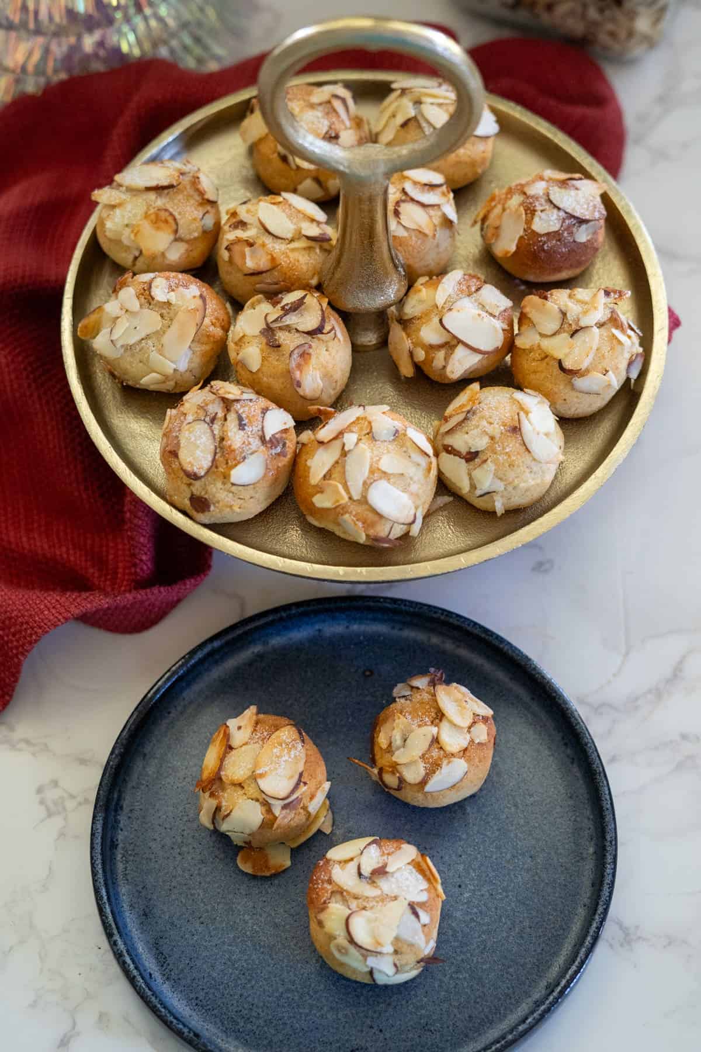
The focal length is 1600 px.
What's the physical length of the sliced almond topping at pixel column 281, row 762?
2.2 centimeters.
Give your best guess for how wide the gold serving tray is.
18.7 centimeters.
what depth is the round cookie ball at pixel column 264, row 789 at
46.3 centimeters.
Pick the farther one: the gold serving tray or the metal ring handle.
The gold serving tray.
